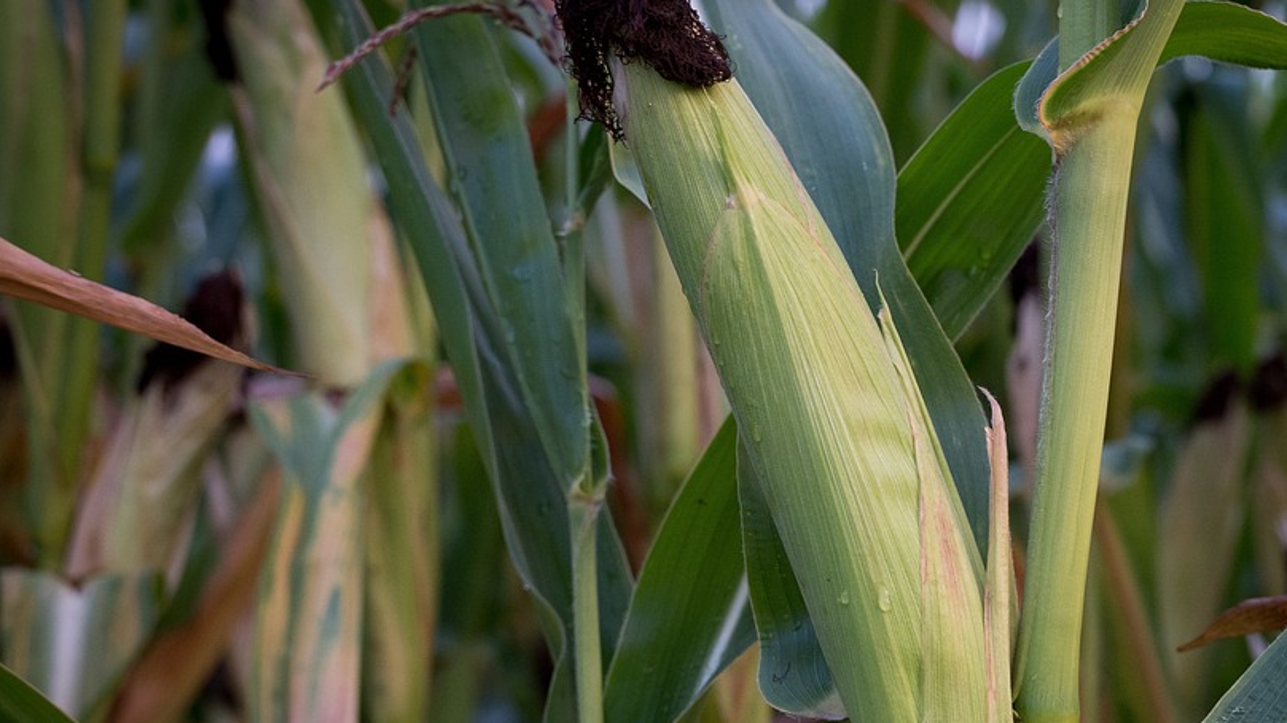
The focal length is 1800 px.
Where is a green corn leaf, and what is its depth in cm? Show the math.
Pixel: (970, 201)
Edge pixels: (940, 325), (1005, 67)
Size in pixels = √((1005 − 940)² + (325 − 67)²) = 266 px
True size ≈ 7.8 cm
Distance from the camera = focal length × true size ÷ size in pixels = 1800 × 7.8 ÷ 266 = 52.8 cm
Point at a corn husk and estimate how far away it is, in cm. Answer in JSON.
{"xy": [860, 513], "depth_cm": 42.1}
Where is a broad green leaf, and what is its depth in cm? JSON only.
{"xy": [669, 653], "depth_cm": 53.5}
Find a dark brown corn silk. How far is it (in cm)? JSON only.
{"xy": [625, 13], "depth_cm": 43.4}
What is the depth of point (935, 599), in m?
0.419
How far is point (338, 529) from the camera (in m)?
0.628
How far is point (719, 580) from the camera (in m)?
0.537
